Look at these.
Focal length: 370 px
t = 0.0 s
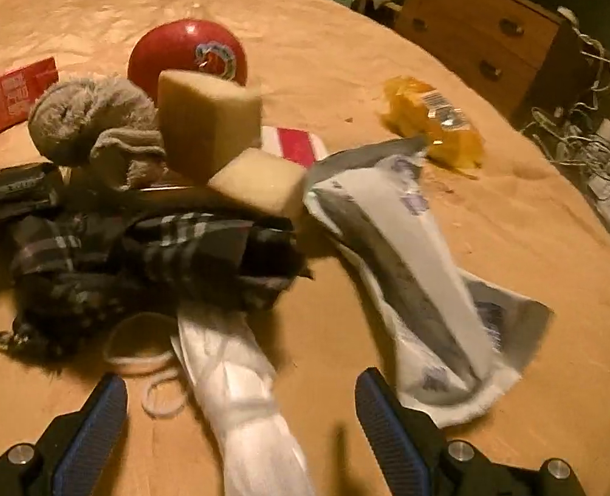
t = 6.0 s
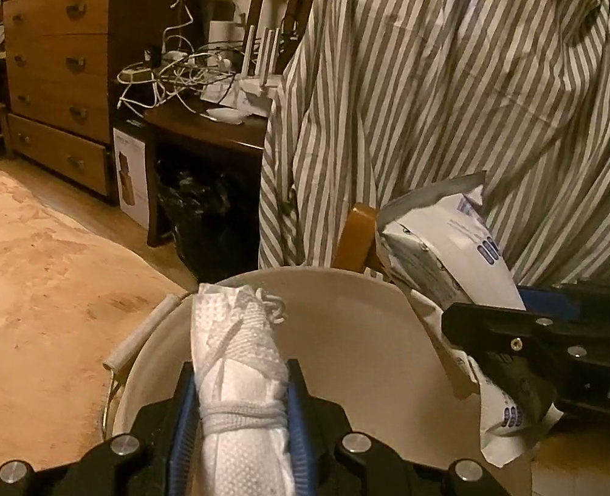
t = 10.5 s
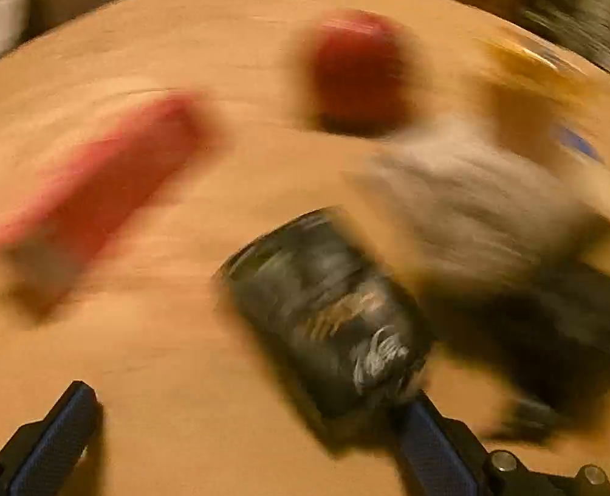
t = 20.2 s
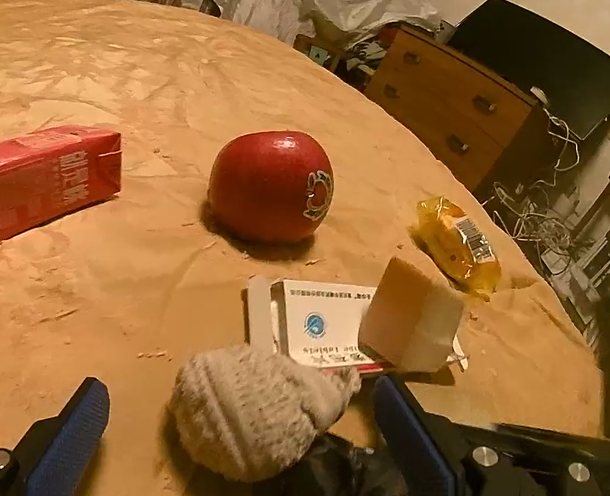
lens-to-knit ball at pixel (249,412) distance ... 99 mm.
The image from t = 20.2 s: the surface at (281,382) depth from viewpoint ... 107 mm.
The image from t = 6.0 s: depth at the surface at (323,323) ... 292 mm.
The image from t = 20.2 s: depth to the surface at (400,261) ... 173 mm.
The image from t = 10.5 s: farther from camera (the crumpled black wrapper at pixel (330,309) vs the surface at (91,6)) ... The surface at (91,6).
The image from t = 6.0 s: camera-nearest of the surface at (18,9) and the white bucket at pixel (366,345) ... The white bucket at pixel (366,345).
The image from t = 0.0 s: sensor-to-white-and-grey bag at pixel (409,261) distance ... 149 mm.
